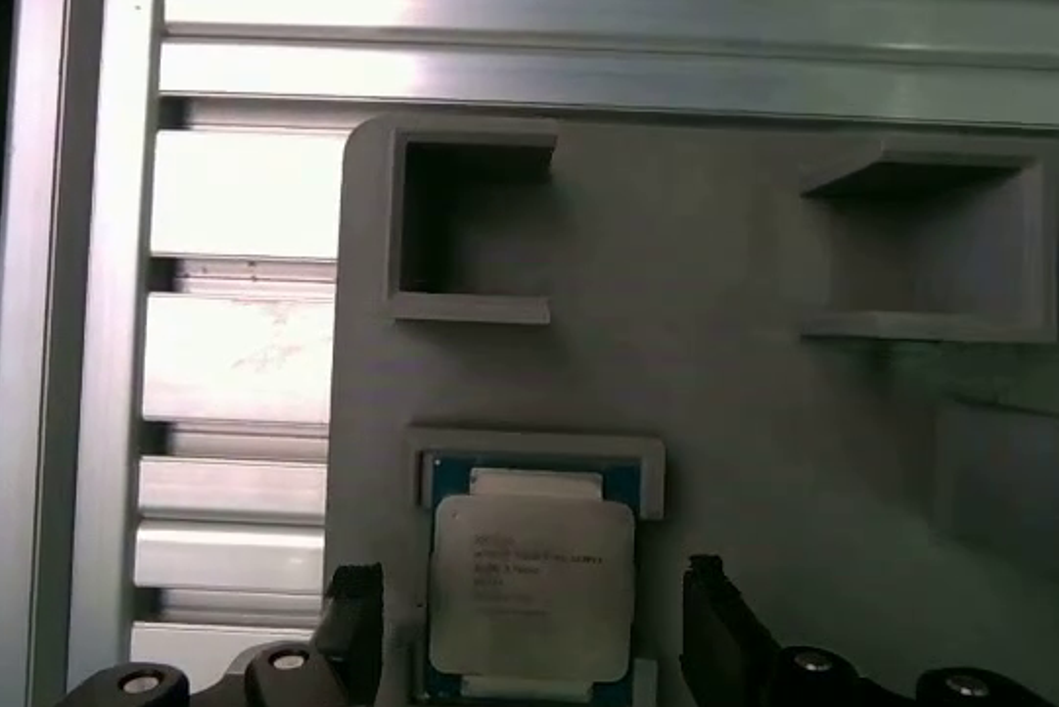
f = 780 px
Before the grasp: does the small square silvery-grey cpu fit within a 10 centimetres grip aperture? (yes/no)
Yes.
